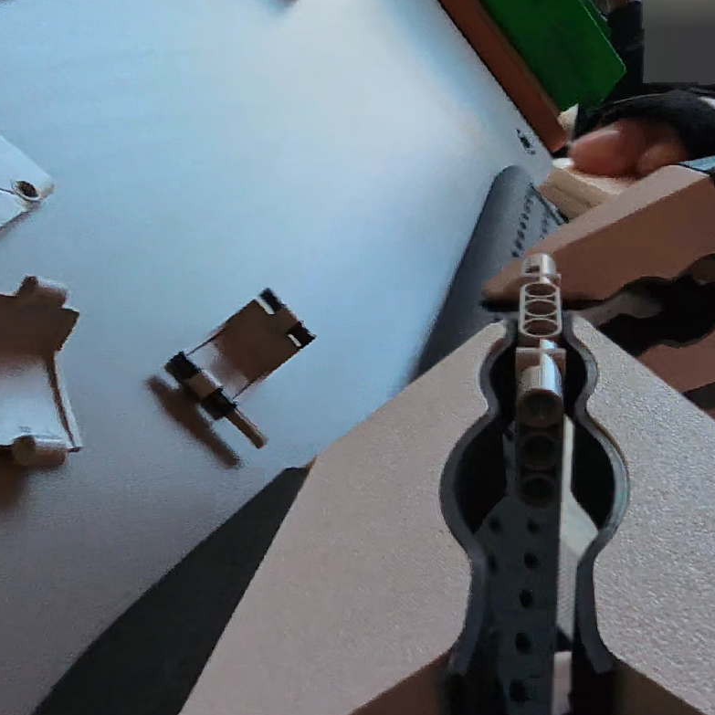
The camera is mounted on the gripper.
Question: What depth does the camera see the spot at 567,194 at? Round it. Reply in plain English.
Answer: Around 0.20 m.

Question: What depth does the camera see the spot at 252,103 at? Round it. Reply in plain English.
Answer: Around 0.39 m.

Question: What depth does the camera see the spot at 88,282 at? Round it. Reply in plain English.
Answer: Around 0.25 m.

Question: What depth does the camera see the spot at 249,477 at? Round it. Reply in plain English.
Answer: Around 0.25 m.

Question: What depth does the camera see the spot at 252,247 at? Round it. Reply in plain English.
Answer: Around 0.32 m.

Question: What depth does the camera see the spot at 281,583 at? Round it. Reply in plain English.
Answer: Around 0.08 m.

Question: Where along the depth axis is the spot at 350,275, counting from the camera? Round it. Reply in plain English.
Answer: 0.37 m from the camera.

